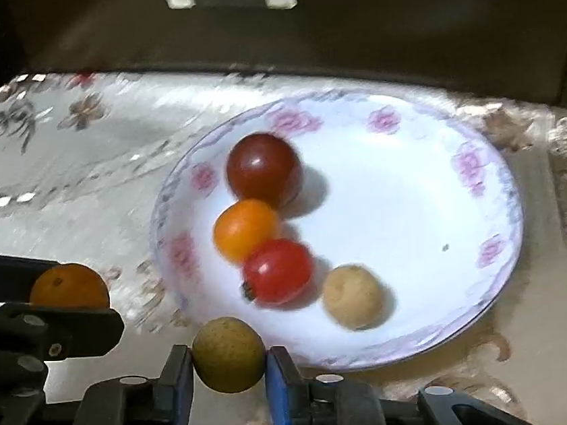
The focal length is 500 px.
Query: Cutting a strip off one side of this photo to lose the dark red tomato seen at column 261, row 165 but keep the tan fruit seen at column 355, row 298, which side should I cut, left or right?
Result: Left
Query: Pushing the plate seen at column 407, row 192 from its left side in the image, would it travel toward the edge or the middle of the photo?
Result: The edge
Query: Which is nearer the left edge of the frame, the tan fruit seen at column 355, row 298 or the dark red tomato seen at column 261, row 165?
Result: The dark red tomato
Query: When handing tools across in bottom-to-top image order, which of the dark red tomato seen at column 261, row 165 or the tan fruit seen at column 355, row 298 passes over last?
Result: The dark red tomato
